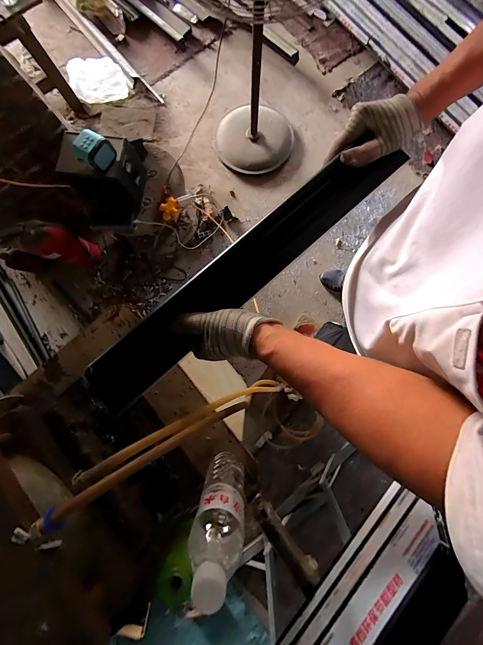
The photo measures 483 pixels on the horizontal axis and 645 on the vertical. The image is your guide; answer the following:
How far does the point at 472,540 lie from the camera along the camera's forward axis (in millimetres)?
195

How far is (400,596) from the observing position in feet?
1.237

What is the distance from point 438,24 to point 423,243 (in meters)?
2.068

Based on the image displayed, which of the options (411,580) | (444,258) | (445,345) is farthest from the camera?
(411,580)

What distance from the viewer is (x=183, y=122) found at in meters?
1.351

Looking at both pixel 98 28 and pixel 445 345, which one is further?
pixel 98 28

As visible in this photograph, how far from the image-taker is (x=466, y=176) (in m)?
0.202

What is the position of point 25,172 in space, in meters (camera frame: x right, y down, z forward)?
(-0.781, -0.548, 0.934)

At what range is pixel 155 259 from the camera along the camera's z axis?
135.7cm

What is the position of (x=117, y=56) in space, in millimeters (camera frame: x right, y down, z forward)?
(-689, -1471, 1317)

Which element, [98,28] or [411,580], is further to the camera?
[98,28]

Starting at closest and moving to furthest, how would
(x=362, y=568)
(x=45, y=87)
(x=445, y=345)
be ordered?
1. (x=445, y=345)
2. (x=362, y=568)
3. (x=45, y=87)

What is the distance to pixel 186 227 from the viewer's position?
52.33 inches

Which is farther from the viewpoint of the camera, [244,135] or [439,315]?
[244,135]

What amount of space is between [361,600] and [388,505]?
11.0 centimetres

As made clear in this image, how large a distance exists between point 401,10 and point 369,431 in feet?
7.237

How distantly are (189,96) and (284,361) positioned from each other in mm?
1726

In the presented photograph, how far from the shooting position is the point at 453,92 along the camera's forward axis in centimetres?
32.3

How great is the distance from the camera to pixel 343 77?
1.379m

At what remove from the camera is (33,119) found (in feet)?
2.635

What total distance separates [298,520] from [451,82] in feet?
4.946

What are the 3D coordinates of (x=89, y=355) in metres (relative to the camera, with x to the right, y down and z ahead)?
(-0.284, 0.054, 0.538)

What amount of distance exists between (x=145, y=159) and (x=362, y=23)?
4.817 feet
